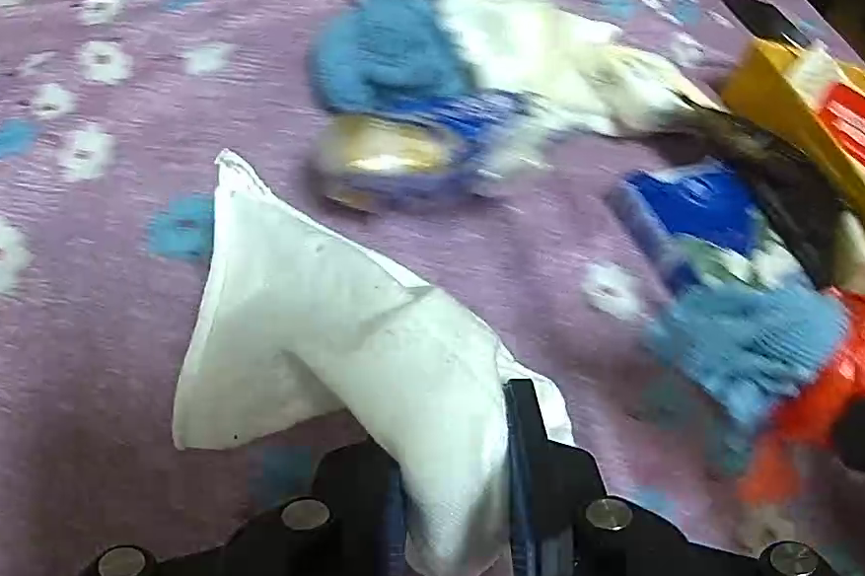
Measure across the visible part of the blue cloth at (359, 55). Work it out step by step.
Actual span ≈ 5.1 cm
Edges: (311, 65), (448, 38)
Span in the image = √((448 - 311)² + (65 - 38)²) = 140 px
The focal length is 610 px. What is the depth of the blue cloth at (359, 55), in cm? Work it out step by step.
Distance from the camera = focal length · actual span / span in the image = 610 · 5.1 / 140 = 22.2 cm
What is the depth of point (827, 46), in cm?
47.2
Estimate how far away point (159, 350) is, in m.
0.143
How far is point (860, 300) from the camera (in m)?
0.123
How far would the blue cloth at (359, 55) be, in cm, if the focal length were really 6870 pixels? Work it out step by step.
Distance from the camera = focal length · actual span / span in the image = 6870 · 5.1 / 140 = 250.3 cm
